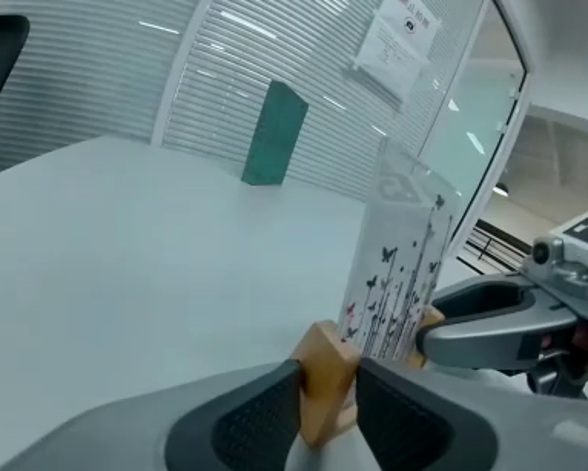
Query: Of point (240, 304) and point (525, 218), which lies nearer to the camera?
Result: point (240, 304)
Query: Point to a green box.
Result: (272, 137)
